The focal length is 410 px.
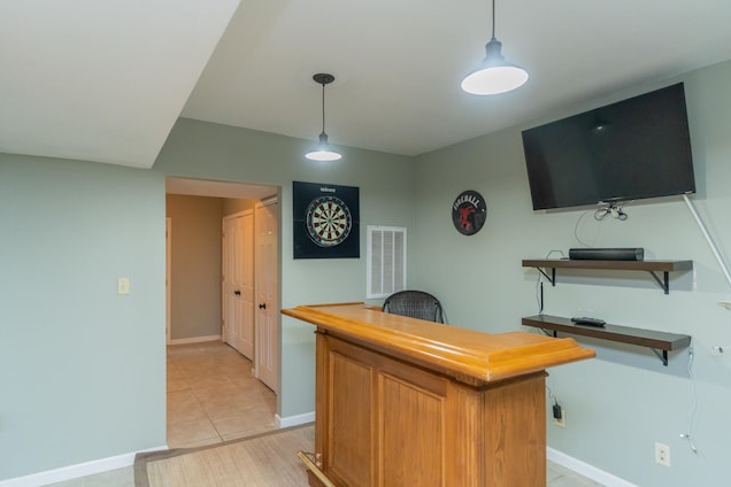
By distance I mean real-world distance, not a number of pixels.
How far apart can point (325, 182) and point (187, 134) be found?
1.20 meters

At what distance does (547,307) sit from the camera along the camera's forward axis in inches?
118

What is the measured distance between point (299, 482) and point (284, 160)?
2457 mm

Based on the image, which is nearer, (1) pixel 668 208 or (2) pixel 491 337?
(2) pixel 491 337

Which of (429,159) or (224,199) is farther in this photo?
(224,199)

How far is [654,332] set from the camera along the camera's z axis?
2386mm

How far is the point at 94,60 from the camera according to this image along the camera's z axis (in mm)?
1411

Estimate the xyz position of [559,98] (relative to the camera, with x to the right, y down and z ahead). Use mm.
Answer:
(1300, -977, 2725)

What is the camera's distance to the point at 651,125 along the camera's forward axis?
2.28 metres

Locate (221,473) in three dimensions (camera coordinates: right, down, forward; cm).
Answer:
(-95, 152, 269)

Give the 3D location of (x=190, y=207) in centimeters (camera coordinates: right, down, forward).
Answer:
(-280, -58, 647)

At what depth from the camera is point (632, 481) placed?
2503 millimetres

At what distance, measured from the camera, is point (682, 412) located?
7.55 feet

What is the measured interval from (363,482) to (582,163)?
2284mm

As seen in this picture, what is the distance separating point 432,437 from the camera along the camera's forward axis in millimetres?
1556

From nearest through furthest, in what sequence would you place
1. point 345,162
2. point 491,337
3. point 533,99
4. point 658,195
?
1. point 491,337
2. point 658,195
3. point 533,99
4. point 345,162

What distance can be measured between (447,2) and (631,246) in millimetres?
1864

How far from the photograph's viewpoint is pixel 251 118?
10.2ft

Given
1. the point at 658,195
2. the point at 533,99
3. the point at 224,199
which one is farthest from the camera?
the point at 224,199

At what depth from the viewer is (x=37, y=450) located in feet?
8.53

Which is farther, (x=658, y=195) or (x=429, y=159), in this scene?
(x=429, y=159)

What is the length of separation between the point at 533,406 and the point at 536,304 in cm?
175

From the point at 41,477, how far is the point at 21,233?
1.56m
